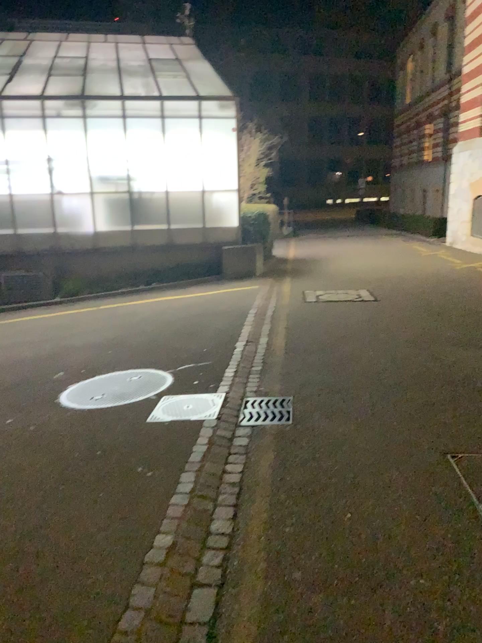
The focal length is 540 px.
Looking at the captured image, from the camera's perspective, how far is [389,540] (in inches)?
94.0

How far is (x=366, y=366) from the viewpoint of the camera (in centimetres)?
480

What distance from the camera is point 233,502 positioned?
276 cm

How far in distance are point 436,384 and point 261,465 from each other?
1929 millimetres

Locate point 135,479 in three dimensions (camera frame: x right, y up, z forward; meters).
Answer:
(-0.58, -0.92, 2.98)

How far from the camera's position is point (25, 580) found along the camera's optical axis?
7.24 ft

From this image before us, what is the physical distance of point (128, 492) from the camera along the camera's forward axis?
2.85 meters

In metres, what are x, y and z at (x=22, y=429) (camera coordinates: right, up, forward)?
(-1.58, -0.84, 3.89)

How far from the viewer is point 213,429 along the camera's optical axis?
3.64m

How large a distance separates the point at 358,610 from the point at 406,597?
200 millimetres

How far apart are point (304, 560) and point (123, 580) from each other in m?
0.75

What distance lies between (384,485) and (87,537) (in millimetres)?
1520

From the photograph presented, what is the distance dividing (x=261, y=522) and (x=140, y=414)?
1666mm

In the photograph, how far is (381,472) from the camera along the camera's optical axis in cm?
297

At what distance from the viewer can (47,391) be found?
474 cm

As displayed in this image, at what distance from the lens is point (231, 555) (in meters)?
2.34

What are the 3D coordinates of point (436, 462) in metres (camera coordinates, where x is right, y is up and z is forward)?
(1.12, -0.84, 3.05)
